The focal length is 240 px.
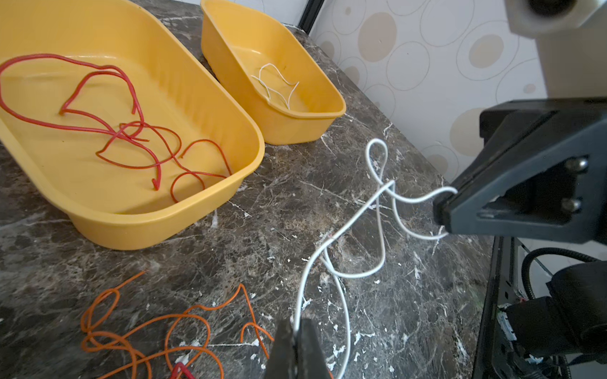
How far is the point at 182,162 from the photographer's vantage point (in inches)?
9.67

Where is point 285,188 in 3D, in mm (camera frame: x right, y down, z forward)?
(-24, -1, 304)

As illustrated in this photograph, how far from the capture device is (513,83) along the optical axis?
1.693 ft

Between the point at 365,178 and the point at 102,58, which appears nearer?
the point at 102,58

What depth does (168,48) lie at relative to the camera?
0.259 meters

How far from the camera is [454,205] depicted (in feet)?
0.430

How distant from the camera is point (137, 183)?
0.210 meters

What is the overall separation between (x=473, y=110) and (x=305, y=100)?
1.349 ft

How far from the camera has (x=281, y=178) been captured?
31.0 cm

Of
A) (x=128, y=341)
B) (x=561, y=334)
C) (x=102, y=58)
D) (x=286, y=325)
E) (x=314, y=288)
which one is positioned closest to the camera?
(x=286, y=325)

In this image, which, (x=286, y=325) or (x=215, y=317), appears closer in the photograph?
(x=286, y=325)

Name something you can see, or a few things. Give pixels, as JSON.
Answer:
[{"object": "thin white cable", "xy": [348, 224]}]

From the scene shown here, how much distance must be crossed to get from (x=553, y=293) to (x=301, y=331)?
396mm

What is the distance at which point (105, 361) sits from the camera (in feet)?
0.465

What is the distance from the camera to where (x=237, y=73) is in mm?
301

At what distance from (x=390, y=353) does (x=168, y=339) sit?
0.210 m

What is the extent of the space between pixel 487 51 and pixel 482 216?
562 mm

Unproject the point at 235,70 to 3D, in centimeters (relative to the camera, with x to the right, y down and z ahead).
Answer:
(-8.5, -13.9, 30.1)
